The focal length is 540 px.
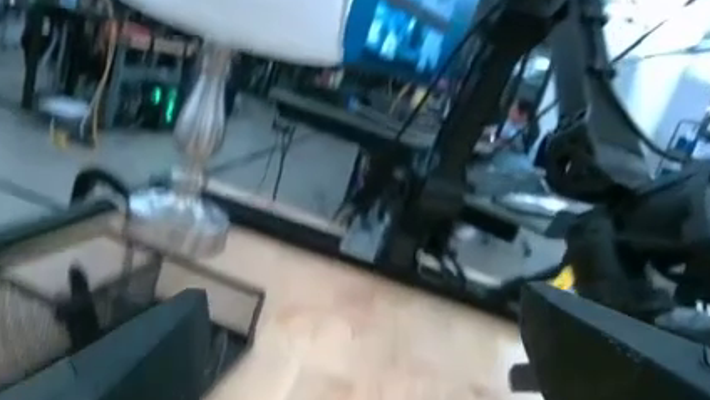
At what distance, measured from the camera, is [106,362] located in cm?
7.0

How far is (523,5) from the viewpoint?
0.59 metres

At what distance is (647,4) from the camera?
445.7cm

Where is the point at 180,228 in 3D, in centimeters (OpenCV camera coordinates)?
(-20.3, 3.3, 61.1)

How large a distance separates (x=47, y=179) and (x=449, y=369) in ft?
9.41

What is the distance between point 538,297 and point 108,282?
27.3 cm

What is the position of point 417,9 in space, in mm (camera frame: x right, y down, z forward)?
(171, -531, 1535)

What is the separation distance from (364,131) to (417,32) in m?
0.41

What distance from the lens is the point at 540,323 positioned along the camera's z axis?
0.331ft

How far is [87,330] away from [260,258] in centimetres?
35.6

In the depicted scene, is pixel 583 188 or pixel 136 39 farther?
pixel 136 39

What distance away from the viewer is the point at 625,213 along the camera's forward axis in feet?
1.41

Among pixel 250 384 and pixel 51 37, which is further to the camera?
pixel 51 37

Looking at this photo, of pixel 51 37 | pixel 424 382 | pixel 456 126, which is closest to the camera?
pixel 424 382

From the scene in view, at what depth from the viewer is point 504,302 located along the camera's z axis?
74.5 cm

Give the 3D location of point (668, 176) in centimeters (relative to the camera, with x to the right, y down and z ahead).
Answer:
(22.7, -1.7, 41.1)

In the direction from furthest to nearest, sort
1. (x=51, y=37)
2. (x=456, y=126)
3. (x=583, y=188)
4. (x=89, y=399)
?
(x=51, y=37), (x=456, y=126), (x=583, y=188), (x=89, y=399)

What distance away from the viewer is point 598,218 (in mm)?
446

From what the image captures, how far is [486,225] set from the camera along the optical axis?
1.19 metres

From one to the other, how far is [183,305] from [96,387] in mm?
30

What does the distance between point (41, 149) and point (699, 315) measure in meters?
3.63

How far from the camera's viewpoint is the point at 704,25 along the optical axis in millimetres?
4288
